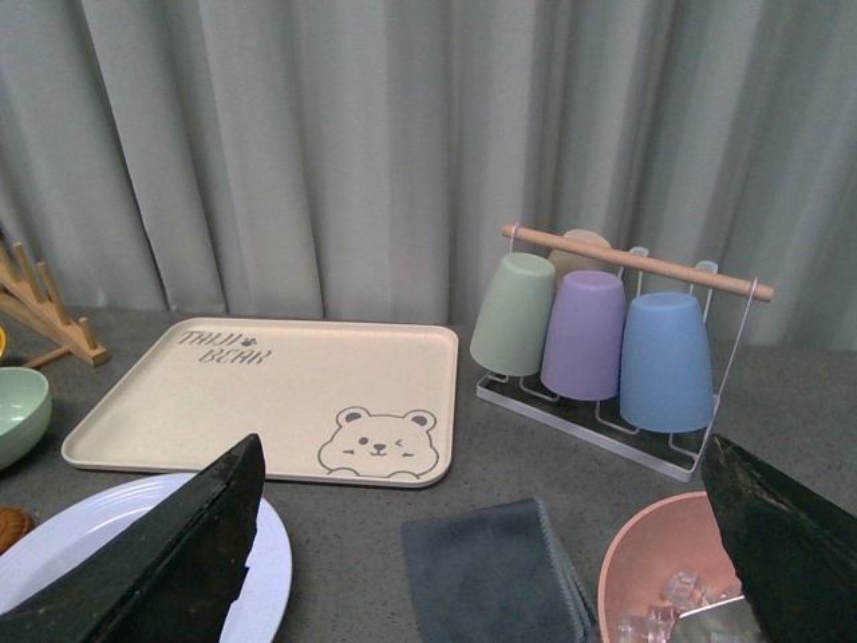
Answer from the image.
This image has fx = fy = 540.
[request] What 3D move, in the hand's own frame, puts the fingertips on the plate at 55,548, in millimeters? A rough figure will do.
[reply] left: 291 mm, then down: 274 mm, then forward: 185 mm
[request] Sideways, where's the grey cloth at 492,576 compared to the fingertips, in millimeters? A rough figure will do.
[reply] right: 38 mm
[request] The pink bowl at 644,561 — left of the gripper or not?
[reply] nope
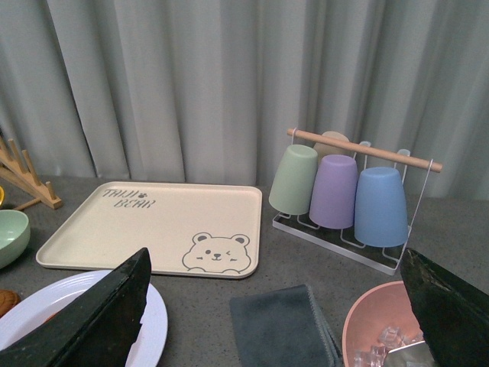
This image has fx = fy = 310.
[request] What 3D move, in the hand's own frame, puts the fingertips on the grey cloth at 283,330, in millimeters? A rough figure will do.
[reply] right: 41 mm, then down: 289 mm, then forward: 172 mm
[request] Sideways, where's the pink bowl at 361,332 compared to the fingertips, in millimeters? A rough figure will do.
[reply] right: 121 mm
[request] The plate at 31,313 — left of the gripper or not?
[reply] yep
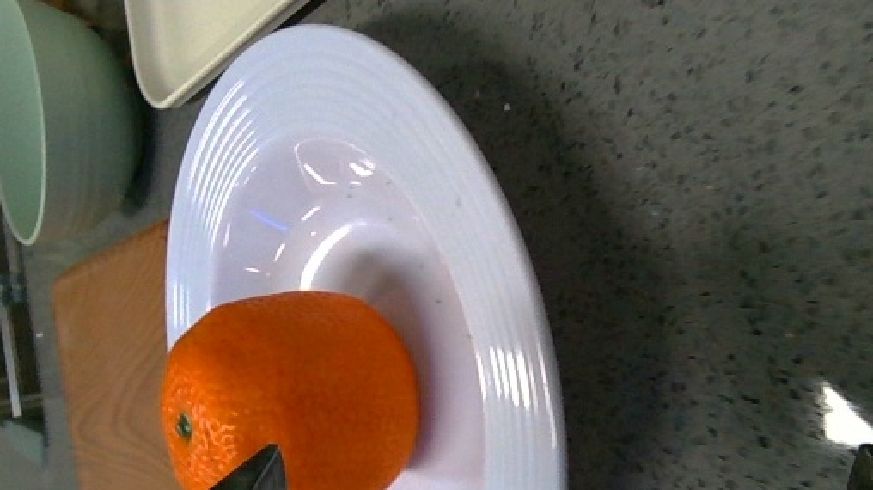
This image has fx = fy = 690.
[request] Sideways, where's the wooden board at 109,300 compared to the fingertips, in millimeters? A rough figure will do.
[reply] left: 251 mm
[request] The plate at 334,176 — left of the gripper or not?
[reply] yep
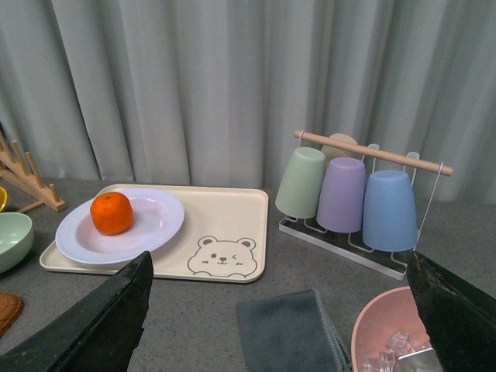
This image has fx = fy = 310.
[request] Sideways, where's the pink bowl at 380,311 compared to the fingertips, in millimeters? A rough figure will do.
[reply] right: 136 mm
[request] The grey cloth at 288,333 — left of the gripper or not?
[reply] nope
